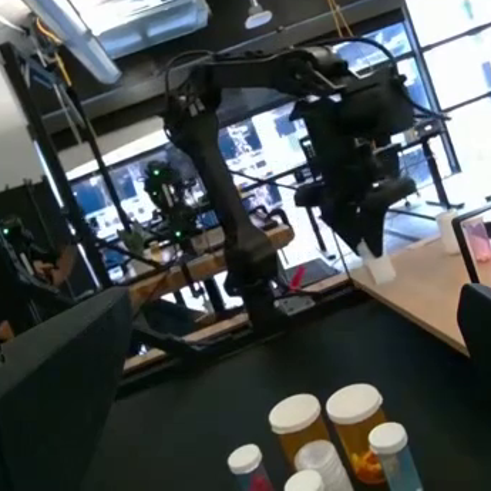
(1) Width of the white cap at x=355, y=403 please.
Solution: 4.3 centimeters
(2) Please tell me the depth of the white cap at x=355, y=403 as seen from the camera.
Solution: 36.9 centimeters
